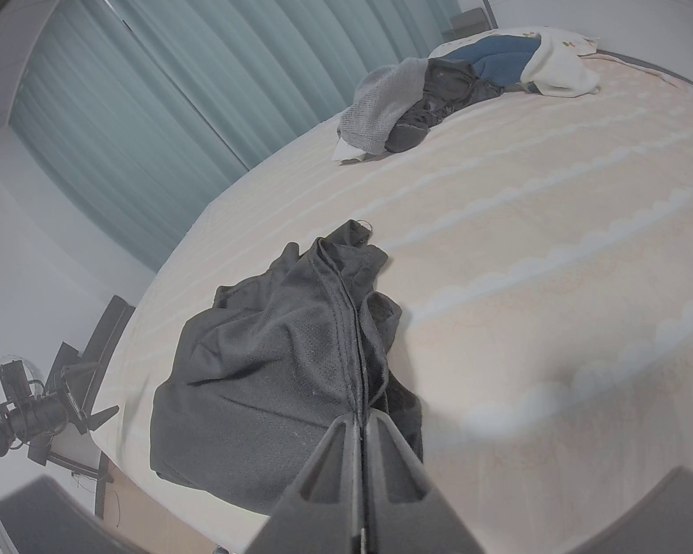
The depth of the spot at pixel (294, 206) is 383 millimeters.
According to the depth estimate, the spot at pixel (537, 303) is 104 millimeters from the camera.
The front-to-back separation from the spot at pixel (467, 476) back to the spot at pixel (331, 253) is 122 millimeters.
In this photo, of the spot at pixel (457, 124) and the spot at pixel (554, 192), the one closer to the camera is the spot at pixel (554, 192).
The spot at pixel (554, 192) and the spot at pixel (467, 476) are 207 millimeters apart.
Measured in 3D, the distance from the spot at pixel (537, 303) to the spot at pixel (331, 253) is 152 millimeters.
